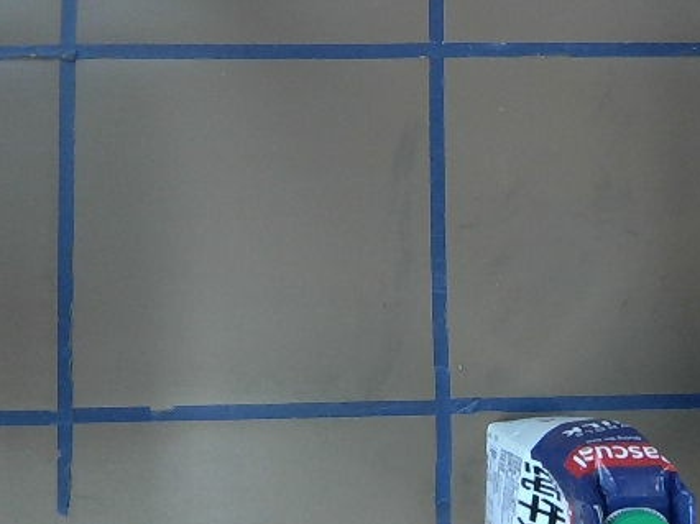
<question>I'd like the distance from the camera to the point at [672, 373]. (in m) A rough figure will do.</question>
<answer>Approx. 0.49 metres.</answer>
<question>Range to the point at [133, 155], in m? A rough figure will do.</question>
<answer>Approx. 0.52 metres.</answer>
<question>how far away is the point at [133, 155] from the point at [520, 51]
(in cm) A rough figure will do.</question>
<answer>Approx. 27 centimetres.</answer>
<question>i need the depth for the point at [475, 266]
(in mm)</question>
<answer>Approx. 504 millimetres.</answer>
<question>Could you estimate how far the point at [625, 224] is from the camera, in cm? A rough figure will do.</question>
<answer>Approx. 50 centimetres.</answer>
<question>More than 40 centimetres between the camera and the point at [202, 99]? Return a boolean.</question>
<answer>True</answer>
